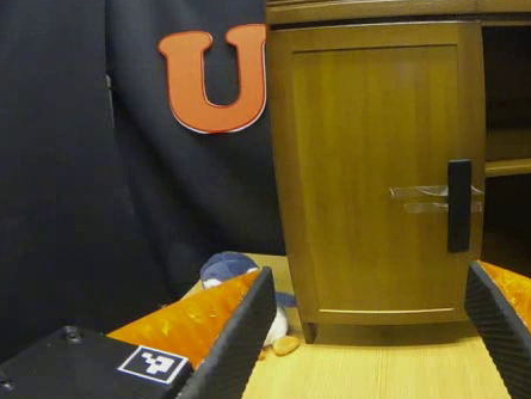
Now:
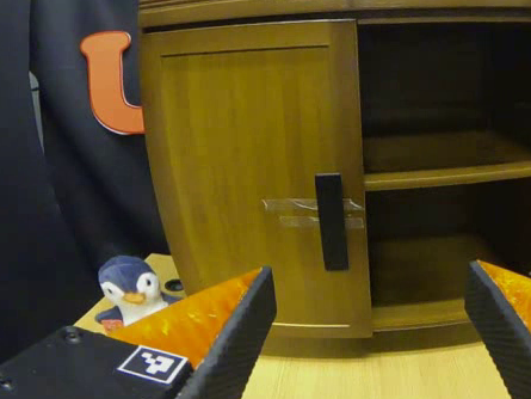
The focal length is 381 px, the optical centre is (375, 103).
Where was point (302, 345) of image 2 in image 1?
[404, 332]
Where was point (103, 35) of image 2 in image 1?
[182, 35]
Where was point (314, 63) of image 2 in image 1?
[444, 61]
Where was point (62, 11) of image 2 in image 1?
[137, 11]
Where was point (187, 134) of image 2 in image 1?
[318, 126]
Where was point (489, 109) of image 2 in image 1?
out of view
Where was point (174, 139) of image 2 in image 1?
[303, 131]
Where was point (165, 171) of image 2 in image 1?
[291, 163]
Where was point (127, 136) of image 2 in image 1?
[207, 135]
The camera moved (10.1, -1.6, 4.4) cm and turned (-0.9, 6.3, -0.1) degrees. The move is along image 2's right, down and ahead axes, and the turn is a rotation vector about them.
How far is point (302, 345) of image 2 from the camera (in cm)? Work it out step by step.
In image 1: (404, 332)
Lens distortion: too large to triangulate
Depth by eye ≈ 52.5 cm
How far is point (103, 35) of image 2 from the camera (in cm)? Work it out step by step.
In image 1: (182, 35)
Lens distortion: too large to triangulate
Depth by eye ≈ 77.0 cm
